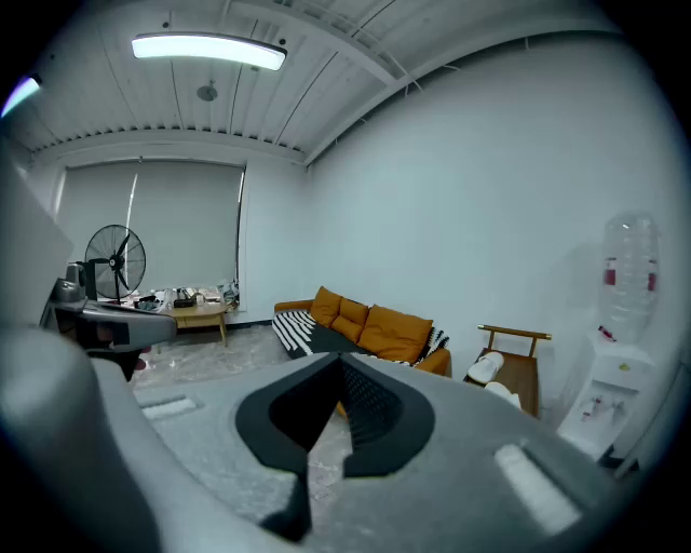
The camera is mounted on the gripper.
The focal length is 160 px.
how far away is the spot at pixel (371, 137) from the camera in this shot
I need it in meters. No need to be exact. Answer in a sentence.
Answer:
Seen from the camera, the spot at pixel (371, 137) lies at a depth of 1.40 meters.
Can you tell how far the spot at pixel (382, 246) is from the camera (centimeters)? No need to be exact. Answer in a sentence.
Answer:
From the viewpoint of this photo, the spot at pixel (382, 246) is 136 centimeters away.
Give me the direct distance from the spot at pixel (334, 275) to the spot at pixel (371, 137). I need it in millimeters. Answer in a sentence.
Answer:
A string stretched from the spot at pixel (334, 275) to the spot at pixel (371, 137) would measure 1604 millimeters.
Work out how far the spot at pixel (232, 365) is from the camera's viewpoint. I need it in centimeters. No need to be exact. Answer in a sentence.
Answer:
The depth of the spot at pixel (232, 365) is 129 centimeters.
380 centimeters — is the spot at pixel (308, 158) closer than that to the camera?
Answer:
yes
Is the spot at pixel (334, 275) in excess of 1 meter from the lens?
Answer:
yes
